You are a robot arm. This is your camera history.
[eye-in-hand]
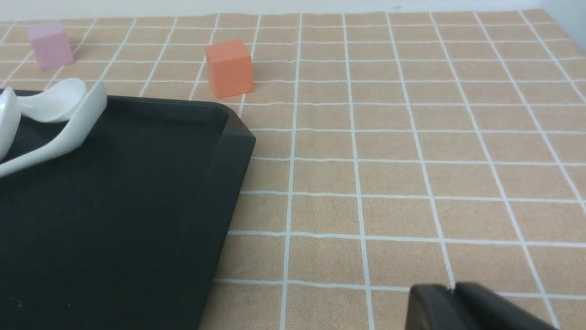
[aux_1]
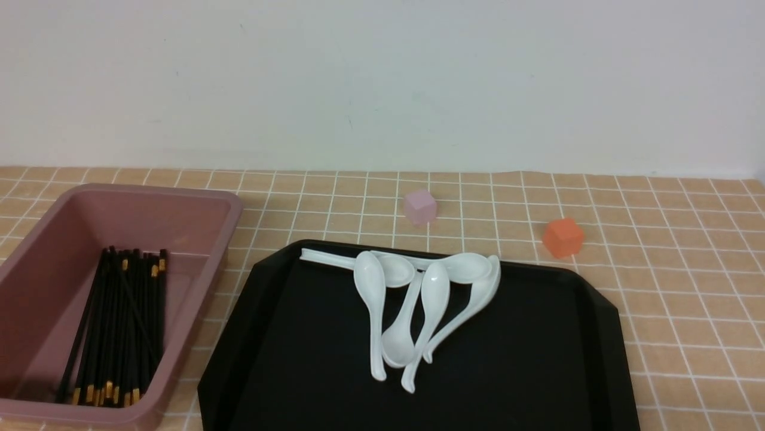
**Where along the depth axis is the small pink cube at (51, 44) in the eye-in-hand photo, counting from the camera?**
About 49.0cm

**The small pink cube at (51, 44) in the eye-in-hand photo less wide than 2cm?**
No

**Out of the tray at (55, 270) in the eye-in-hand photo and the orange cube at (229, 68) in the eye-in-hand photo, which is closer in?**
The tray

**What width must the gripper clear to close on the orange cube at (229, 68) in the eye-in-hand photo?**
About 4.1cm

